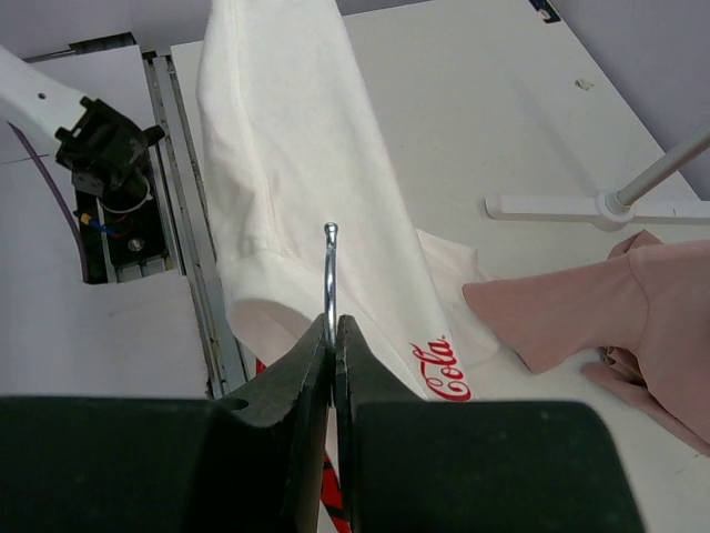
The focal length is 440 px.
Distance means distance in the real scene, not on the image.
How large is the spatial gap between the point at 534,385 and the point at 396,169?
0.35 meters

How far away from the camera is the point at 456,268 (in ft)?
1.75

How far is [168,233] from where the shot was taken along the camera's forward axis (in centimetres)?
57.4

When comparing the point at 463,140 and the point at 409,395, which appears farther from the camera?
the point at 463,140

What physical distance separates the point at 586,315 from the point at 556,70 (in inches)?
21.14

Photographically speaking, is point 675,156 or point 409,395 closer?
point 409,395

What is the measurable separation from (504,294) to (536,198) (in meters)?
0.24

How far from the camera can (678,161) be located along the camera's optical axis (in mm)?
492

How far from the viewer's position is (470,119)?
2.254 feet

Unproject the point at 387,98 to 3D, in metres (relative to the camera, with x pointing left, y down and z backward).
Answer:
(-0.052, -0.280, -0.694)

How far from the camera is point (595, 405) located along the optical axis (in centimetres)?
51.1

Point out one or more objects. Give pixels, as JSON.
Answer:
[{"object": "hanger", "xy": [330, 272]}]

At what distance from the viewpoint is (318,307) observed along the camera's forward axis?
0.604 feet

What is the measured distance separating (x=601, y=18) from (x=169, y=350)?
0.86m

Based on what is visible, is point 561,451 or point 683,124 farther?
point 683,124

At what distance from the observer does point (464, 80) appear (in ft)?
2.36

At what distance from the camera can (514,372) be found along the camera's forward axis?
524 millimetres

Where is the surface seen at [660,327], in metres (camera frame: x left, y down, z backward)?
(-0.273, 0.048, -0.385)
